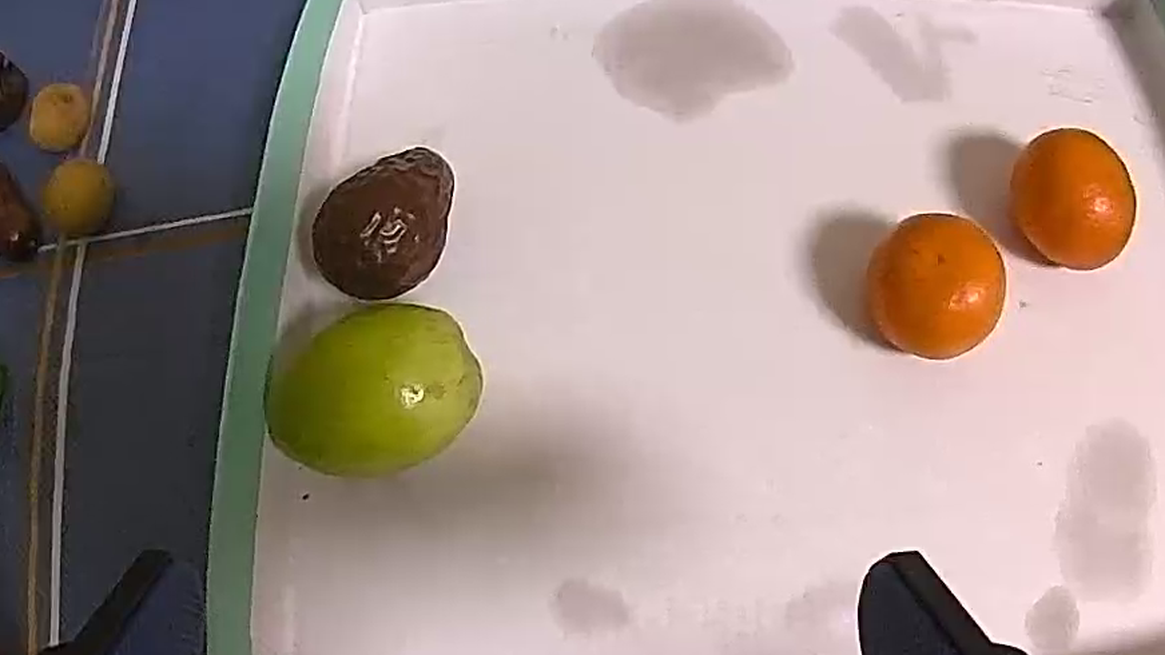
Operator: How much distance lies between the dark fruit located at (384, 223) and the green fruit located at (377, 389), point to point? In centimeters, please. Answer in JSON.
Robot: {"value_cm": 4.3}
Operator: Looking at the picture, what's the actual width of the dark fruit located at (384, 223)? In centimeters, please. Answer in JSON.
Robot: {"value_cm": 3.9}
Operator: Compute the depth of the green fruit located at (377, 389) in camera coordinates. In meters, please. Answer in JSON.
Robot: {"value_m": 0.178}
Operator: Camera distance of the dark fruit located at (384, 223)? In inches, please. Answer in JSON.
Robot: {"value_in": 7.8}
